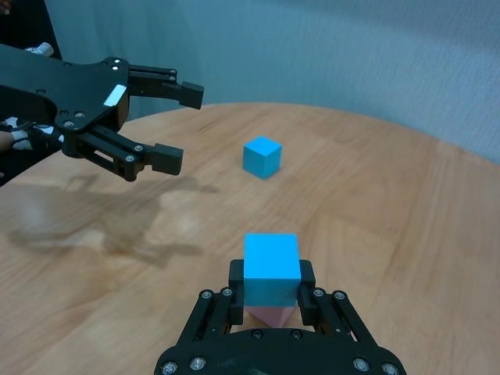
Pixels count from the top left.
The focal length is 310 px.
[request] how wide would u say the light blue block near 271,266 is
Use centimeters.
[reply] 2.7 centimeters
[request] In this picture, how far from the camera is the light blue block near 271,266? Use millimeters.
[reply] 152 millimeters
